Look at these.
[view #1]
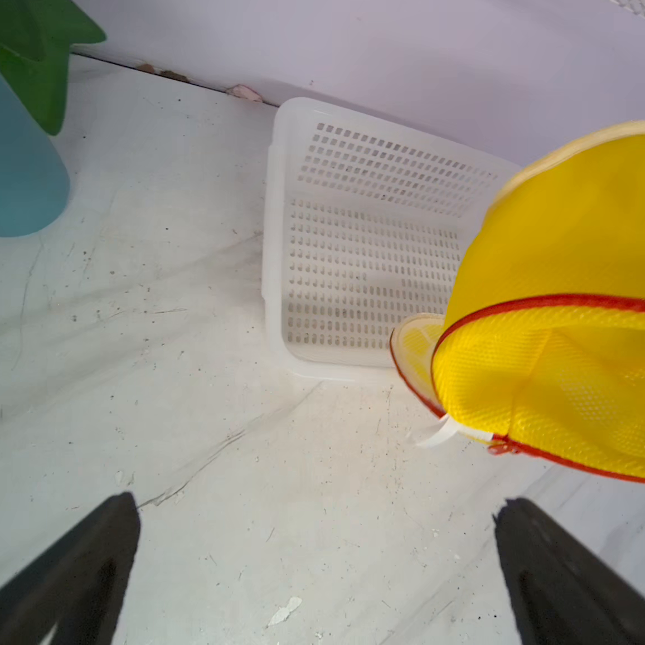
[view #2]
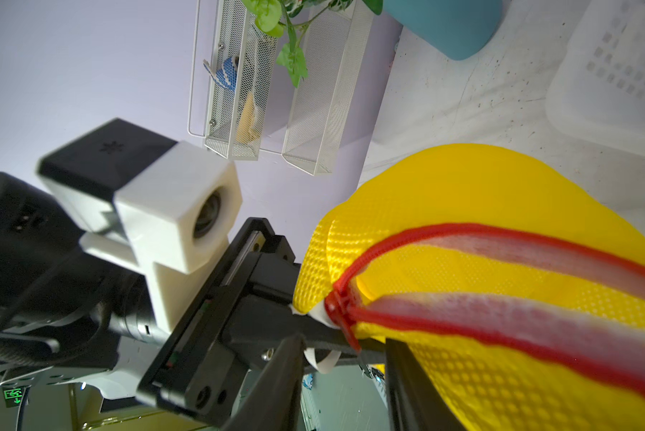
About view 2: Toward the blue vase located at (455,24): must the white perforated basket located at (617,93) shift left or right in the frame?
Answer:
left
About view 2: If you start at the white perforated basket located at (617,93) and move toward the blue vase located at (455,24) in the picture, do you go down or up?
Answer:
up
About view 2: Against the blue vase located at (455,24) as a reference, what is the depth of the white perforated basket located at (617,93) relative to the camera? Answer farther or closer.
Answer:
closer
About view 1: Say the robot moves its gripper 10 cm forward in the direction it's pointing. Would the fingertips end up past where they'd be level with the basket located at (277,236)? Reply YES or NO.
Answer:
NO
